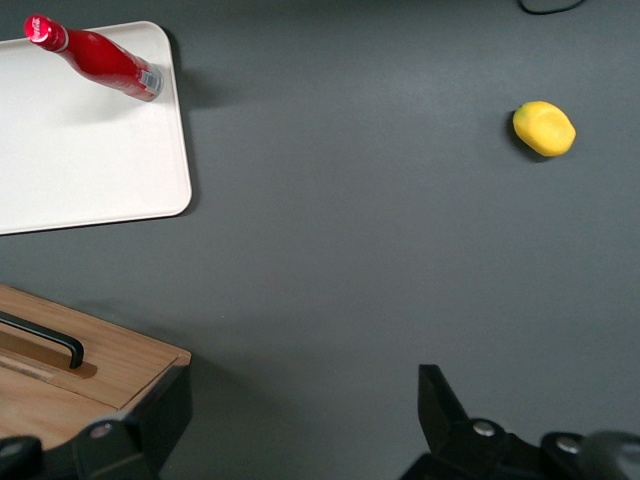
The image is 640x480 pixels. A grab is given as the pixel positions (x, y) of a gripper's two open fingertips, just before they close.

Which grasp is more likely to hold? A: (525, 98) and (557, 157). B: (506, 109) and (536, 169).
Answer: A

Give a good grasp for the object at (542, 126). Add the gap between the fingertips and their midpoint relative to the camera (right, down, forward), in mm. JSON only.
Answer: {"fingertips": [[514, 156], [562, 106]], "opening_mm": 88, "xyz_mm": [286, -146, 511]}

